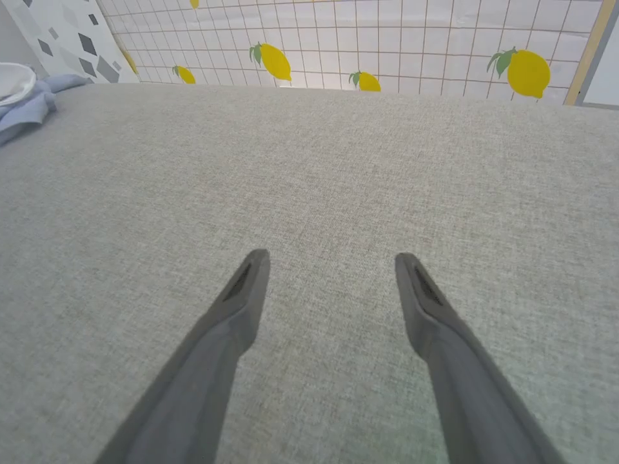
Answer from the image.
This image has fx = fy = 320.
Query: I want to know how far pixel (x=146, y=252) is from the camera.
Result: 161 mm.
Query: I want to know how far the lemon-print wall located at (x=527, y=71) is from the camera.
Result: 611 mm.
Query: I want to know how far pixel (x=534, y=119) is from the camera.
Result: 207 mm.
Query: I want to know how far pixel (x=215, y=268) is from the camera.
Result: 148 mm.
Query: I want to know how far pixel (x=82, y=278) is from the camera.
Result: 155 mm.
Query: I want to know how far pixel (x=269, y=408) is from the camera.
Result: 105 mm.
